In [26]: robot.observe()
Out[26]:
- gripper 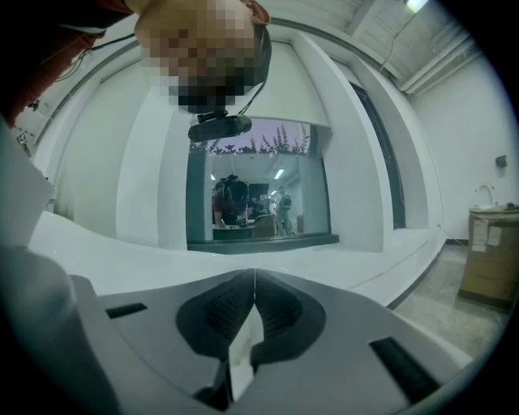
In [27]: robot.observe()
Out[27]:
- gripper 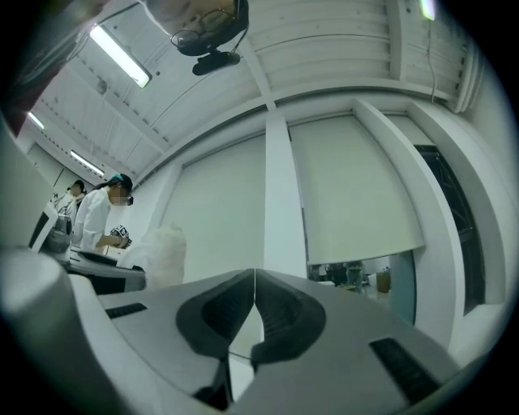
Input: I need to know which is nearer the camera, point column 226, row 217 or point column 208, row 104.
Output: point column 226, row 217
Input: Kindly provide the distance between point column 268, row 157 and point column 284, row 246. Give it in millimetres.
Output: ~702mm
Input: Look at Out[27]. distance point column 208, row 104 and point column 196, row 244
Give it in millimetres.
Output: ~1744mm
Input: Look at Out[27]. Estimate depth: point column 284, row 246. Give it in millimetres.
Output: ~609mm
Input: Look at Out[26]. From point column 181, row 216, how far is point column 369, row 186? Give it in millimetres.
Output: ~839mm
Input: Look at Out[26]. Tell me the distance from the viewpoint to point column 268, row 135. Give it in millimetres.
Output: ~791mm
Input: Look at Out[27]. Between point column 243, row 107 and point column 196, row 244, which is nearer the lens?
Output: point column 196, row 244
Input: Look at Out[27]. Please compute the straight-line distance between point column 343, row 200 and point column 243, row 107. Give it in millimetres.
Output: ~1457mm
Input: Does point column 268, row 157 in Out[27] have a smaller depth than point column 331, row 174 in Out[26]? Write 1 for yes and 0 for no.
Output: 0
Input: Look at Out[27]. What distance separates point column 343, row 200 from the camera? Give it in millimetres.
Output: ~710mm
